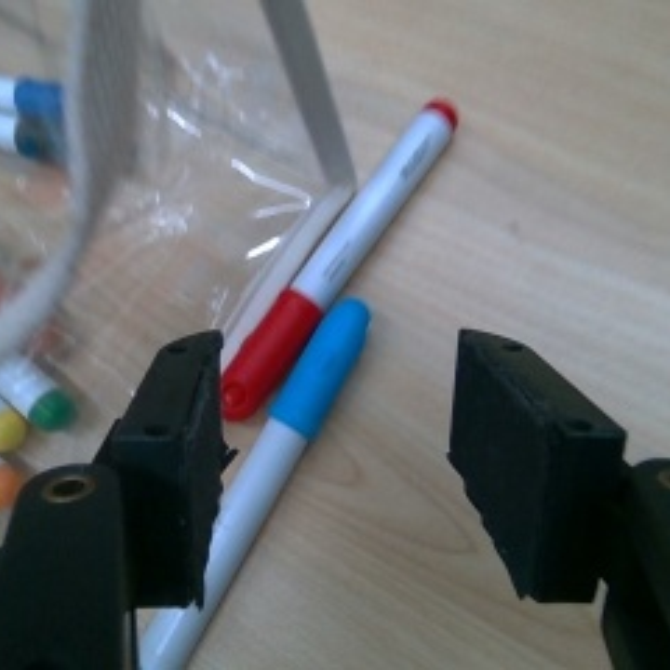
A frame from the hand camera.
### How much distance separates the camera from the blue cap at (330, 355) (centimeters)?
roughly 19.3 cm

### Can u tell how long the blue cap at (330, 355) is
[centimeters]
roughly 4.6 cm

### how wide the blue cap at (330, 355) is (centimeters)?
roughly 1.5 cm

